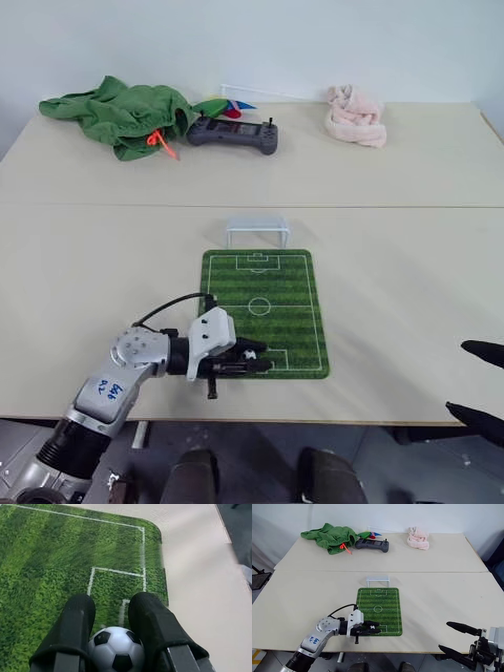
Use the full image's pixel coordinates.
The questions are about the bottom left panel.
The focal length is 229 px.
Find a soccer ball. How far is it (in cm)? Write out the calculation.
Location: (116, 656)
Edges: (94, 664), (143, 650)
Apparent size = √((143 − 94)² + (664 − 650)²) = 51 px
True size ≈ 1.7 cm
Depth = focal length × true size / apparent size = 229 × 1.7 / 51 = 7.6 cm
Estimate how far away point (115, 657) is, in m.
0.075
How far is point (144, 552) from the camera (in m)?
0.139
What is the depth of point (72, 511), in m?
0.164
